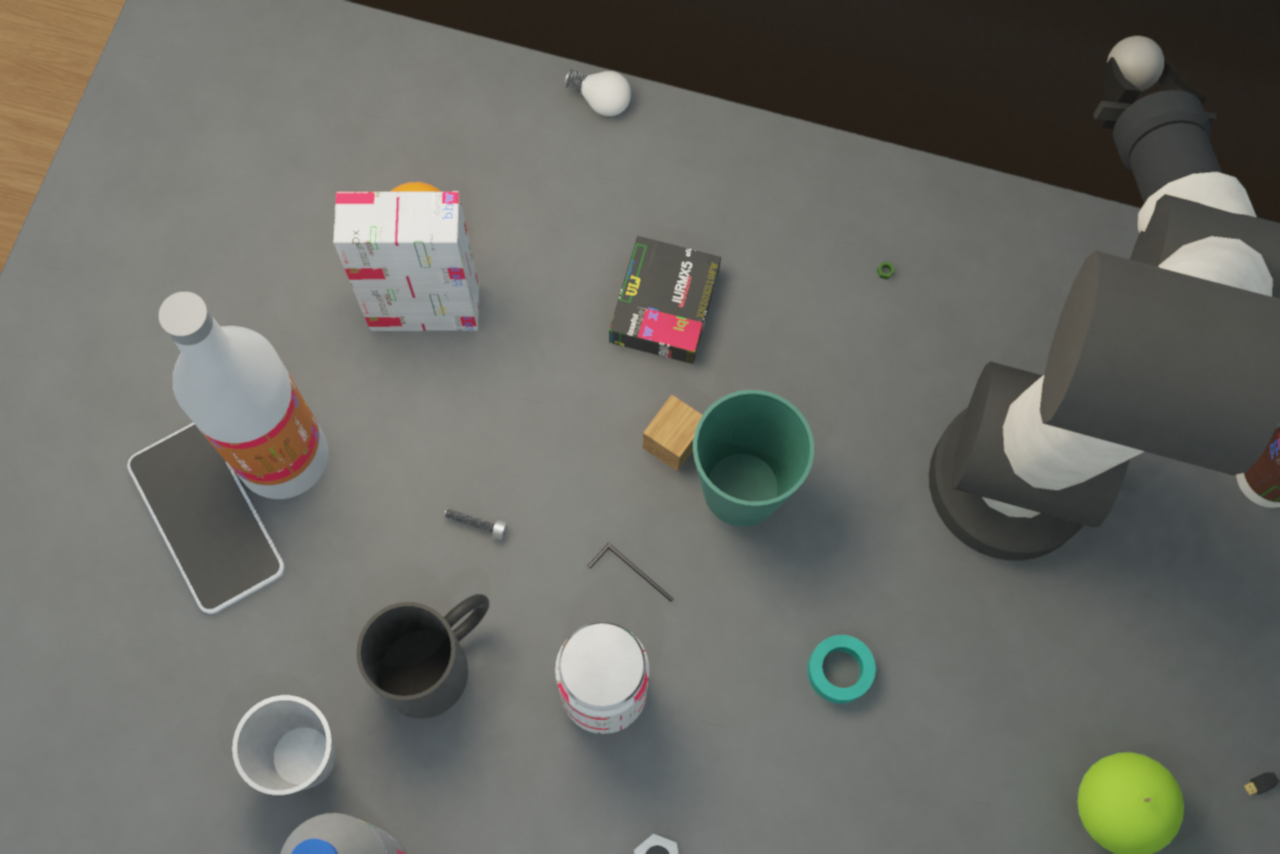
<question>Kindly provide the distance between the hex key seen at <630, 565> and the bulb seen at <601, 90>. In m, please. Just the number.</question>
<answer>0.41</answer>
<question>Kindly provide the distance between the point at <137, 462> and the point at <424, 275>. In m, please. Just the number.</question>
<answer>0.29</answer>
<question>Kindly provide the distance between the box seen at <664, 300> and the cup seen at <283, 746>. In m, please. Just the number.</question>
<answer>0.47</answer>
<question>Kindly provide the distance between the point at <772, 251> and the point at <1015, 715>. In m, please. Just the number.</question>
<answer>0.43</answer>
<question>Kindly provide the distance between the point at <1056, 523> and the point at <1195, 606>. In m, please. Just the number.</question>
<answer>0.13</answer>
